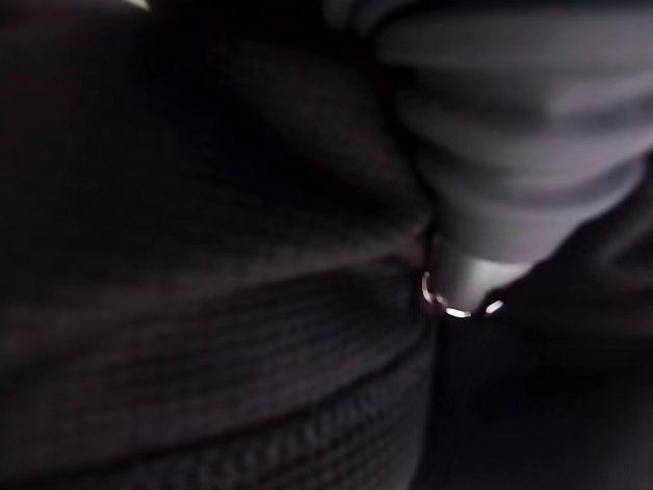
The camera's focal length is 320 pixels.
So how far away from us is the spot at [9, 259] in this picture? 0.049 m
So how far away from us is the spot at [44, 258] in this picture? 0.051 m
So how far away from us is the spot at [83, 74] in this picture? 0.074 m
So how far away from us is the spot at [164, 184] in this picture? 0.064 m
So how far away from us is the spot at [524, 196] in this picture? 0.067 m
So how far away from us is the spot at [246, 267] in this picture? 0.063 m
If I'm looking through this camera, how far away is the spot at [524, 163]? 0.061 m
